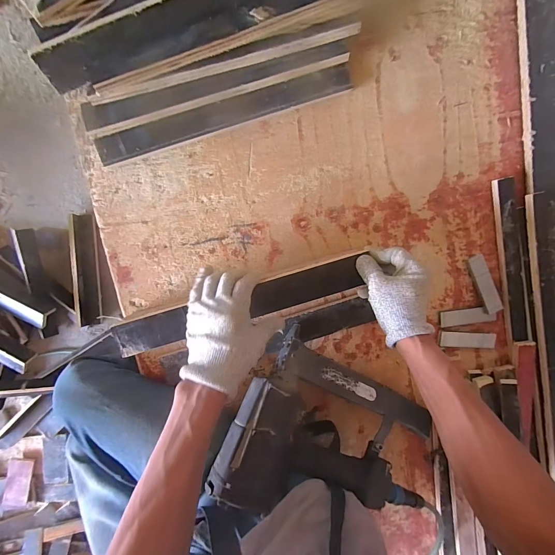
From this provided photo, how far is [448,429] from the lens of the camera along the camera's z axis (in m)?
0.335

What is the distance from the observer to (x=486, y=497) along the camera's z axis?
0.989ft

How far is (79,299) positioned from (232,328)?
3.043 feet

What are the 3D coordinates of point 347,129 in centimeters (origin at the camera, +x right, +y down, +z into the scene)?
(10.6, -22.4, 45.3)

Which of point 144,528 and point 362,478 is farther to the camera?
point 362,478

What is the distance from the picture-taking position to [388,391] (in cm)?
49.7

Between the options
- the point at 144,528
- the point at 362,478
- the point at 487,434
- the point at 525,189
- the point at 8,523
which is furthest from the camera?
the point at 8,523

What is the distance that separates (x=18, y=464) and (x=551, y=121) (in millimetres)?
1873

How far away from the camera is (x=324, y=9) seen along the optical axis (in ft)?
1.292

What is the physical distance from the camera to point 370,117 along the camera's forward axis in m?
0.453

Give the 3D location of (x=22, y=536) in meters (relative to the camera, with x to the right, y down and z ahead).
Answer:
(-1.043, 1.057, 1.223)

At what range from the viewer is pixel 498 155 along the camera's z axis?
1.587ft

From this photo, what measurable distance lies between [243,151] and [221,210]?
94 mm

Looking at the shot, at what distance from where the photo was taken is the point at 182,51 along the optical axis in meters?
0.359

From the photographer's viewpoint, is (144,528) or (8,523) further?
(8,523)

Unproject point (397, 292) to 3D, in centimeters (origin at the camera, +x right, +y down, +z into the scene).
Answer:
(14.5, 1.9, 36.3)

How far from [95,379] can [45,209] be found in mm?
897

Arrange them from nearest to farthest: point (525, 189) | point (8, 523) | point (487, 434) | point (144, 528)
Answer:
point (144, 528)
point (487, 434)
point (525, 189)
point (8, 523)

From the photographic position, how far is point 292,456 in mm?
410

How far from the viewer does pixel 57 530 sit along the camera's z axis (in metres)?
1.226

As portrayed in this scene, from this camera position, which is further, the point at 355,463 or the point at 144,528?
the point at 355,463

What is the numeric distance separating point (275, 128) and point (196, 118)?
4.48 inches

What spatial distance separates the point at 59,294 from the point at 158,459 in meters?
1.019
